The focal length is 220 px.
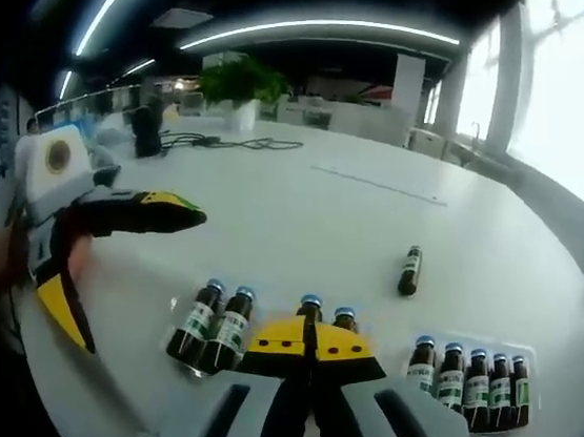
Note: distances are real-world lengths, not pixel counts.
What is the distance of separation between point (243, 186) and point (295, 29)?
15.781 ft

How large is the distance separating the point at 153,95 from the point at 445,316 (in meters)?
6.30

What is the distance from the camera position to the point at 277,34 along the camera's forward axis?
353.2 cm

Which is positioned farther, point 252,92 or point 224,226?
point 252,92

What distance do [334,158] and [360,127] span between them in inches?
29.21

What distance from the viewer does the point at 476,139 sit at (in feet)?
5.72

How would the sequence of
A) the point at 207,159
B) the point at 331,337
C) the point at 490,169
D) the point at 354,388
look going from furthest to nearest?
the point at 490,169, the point at 207,159, the point at 331,337, the point at 354,388

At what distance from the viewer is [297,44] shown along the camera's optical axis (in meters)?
3.97

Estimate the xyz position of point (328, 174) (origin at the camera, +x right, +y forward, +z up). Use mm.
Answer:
(74, 440, 89)

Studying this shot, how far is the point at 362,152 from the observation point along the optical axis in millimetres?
653

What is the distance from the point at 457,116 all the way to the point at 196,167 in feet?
14.22

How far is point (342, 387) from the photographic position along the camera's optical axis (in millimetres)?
55

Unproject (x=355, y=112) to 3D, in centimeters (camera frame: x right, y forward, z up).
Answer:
(35.3, 114.8, 61.5)

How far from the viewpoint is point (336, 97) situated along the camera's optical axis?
441.1 cm

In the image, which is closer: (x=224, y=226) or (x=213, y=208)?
(x=224, y=226)

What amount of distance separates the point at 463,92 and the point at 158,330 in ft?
14.99

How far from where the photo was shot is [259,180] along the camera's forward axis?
0.39 meters

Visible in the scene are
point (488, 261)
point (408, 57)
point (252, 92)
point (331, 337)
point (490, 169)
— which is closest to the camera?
point (331, 337)

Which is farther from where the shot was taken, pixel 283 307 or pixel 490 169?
pixel 490 169

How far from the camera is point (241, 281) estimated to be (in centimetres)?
18.5

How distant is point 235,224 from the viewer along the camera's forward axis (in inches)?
10.29

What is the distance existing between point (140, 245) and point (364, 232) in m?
0.27

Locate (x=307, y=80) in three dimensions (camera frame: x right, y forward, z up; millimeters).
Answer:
(279, 4380, 3162)
